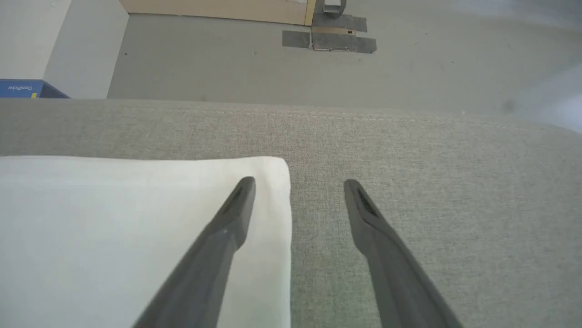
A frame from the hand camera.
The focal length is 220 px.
I'm wondering how far the spot at x=385, y=85 is from the spot at x=412, y=204. Give it in mm. Answer in a sentence. A straight line from the spot at x=412, y=204 to the spot at x=385, y=85 would be 528 millimeters long.
Is it more than 70 millimeters from the camera to the spot at x=308, y=235? (yes/no) yes
Estimate, in the real 3D scene, the distance from the spot at x=510, y=240 to the spot at x=254, y=48. Give it in mm. Answer in a sentence. The distance separating the spot at x=510, y=240 and the spot at x=254, y=48 is roughly 616 millimeters.
Which has more distance from the camera: the spot at x=412, y=204 or the spot at x=254, y=48? Answer in a sentence. When the spot at x=254, y=48 and the spot at x=412, y=204 are compared by camera distance, the farther is the spot at x=254, y=48.
What's the distance to the spot at x=510, y=240 from the camera position, in mm? Answer in a sentence. The camera's distance to the spot at x=510, y=240 comes out to 140 millimeters.
